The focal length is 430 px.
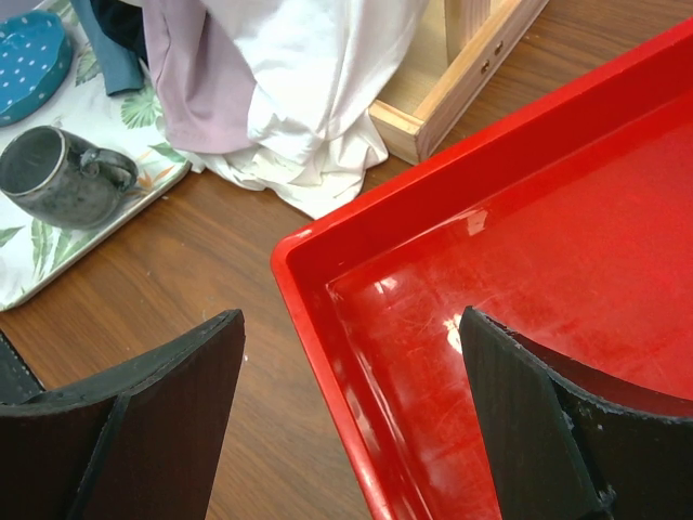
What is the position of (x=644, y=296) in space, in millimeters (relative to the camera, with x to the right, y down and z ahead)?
(219, 22, 319)

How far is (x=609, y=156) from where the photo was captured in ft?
1.179

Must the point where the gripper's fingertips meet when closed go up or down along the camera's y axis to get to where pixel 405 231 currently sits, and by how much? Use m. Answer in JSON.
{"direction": "up", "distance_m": 0.048}

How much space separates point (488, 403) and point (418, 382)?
22.7cm

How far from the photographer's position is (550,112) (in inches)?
12.17

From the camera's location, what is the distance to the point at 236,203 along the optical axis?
0.445m

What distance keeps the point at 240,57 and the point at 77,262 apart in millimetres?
294

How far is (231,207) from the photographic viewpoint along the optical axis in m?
0.445

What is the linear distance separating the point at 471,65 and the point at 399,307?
220 mm

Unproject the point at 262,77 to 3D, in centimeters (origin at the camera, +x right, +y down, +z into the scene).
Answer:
(-8.2, -16.7, 37.3)

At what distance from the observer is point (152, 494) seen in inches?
3.21

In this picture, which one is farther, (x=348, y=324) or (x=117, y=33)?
(x=117, y=33)

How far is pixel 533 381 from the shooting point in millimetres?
89

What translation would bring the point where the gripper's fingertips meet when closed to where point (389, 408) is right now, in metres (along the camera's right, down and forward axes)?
(0.028, 0.095, 0.188)

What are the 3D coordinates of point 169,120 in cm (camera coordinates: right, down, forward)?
(-17.9, -14.1, 40.8)

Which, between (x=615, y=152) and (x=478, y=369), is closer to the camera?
(x=478, y=369)

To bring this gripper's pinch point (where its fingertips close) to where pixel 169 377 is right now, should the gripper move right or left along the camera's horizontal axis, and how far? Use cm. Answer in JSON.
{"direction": "left", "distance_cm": 3.8}

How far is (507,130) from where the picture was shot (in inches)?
12.19

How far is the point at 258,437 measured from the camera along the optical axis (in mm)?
360

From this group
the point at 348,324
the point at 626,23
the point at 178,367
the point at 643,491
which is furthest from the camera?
the point at 626,23

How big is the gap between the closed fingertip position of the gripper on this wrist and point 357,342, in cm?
21.6

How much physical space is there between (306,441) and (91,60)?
578 mm

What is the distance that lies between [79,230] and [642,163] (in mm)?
571

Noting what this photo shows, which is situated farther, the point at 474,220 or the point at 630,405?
the point at 474,220

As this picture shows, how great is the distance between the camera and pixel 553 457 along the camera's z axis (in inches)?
3.14

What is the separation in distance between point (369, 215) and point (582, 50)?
0.277 m

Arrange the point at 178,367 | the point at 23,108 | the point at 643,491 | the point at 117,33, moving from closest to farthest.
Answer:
the point at 643,491 < the point at 178,367 < the point at 117,33 < the point at 23,108
